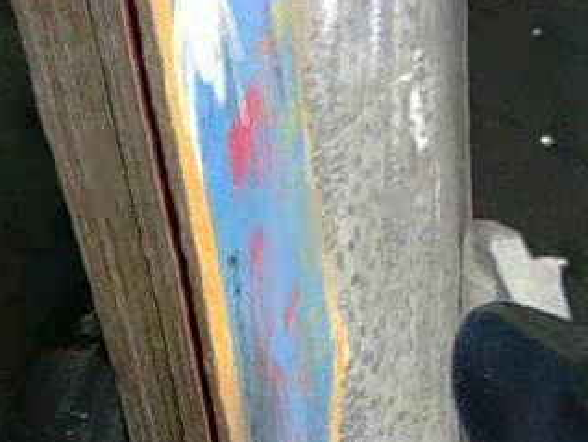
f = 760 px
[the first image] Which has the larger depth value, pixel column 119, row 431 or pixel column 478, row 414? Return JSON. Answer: {"result": "pixel column 478, row 414"}
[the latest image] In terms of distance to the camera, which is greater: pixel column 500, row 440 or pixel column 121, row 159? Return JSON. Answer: {"result": "pixel column 500, row 440"}
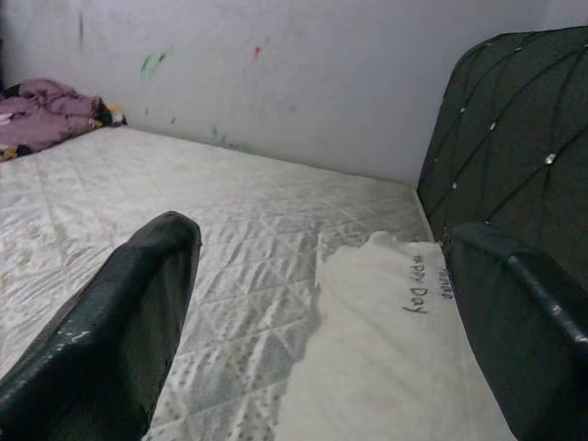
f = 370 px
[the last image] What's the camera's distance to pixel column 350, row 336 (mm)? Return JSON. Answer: {"result_mm": 477}
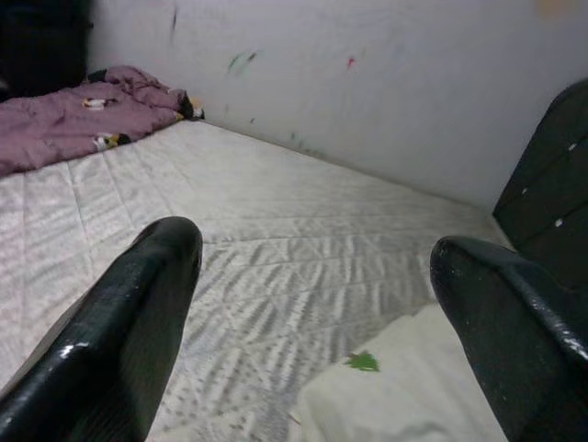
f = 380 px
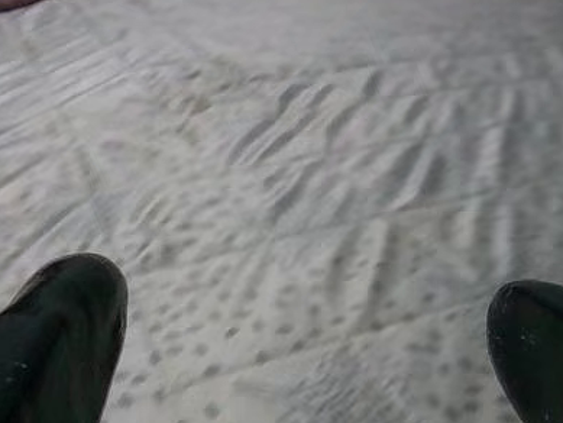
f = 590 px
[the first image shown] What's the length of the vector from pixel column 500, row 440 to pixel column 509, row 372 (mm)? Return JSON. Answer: {"result_mm": 9}
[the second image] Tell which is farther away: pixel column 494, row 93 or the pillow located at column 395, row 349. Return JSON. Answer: {"result": "pixel column 494, row 93"}
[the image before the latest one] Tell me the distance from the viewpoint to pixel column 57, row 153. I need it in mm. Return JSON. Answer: {"result_mm": 982}
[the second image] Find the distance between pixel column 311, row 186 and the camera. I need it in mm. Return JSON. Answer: {"result_mm": 1294}
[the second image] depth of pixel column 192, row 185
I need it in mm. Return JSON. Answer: {"result_mm": 1151}
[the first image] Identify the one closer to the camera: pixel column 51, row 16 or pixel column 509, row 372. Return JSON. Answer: {"result": "pixel column 51, row 16"}
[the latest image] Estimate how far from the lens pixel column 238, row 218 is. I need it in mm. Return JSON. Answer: {"result_mm": 418}
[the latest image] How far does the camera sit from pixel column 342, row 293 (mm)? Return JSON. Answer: {"result_mm": 348}
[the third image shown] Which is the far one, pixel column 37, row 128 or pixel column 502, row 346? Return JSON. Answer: {"result": "pixel column 37, row 128"}
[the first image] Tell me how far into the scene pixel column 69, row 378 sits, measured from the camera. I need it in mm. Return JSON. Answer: {"result_mm": 73}
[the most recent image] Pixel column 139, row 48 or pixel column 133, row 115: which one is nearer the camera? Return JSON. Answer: {"result": "pixel column 133, row 115"}
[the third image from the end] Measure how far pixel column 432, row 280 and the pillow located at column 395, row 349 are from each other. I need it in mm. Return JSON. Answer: {"result_mm": 157}
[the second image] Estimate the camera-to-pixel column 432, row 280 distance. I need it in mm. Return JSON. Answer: {"result_mm": 549}
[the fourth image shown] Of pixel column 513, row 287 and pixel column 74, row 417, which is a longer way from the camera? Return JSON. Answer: {"result": "pixel column 513, row 287"}
